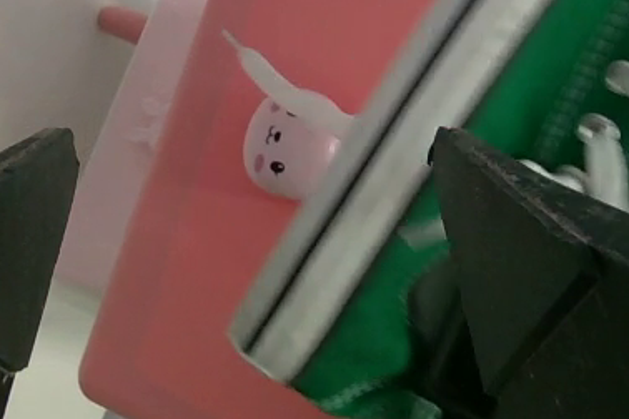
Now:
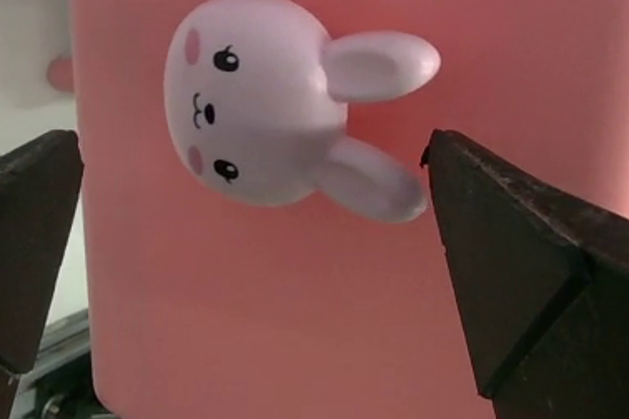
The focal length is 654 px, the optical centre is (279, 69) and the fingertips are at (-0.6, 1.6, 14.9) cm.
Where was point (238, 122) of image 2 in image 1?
[293, 144]
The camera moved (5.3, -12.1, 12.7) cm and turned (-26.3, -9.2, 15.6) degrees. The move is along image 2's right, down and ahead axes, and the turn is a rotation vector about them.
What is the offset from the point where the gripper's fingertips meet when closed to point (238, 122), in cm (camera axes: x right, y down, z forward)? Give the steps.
In image 1: (293, 144)
Lens distortion: small
Without the rotation = (293, 144) rotated by (26.3, 9.2, -15.6) degrees = (382, -187)
Parallax in y = -187 - 122 = -309 px
Pixels from centre = -187 - 69 = -256 px
Depth = (focal length × move down - pixels from centre × move ahead) / parallax = (654 × (-12.1) - (-256) × 12.7) / (-309) = (-7913.4 - (-3251.2)) / (-309) = -4662.2 / (-309) = 15.1 cm
Right of the camera = (x - centre x) × depth / focal length = (238 - 279) × 15.1 / 654 = -0.9 cm
Down from the camera = (y - centre y) × depth / focal length = (122 - 69) × 15.1 / 654 = 1.2 cm
Offset = (right, down, depth) - fingertips = (-0.9, 1.2, 15.1) - (-0.6, 1.6, 14.9) = (-0.3, -0.4, 0.2) cm
Between the fingers? yes
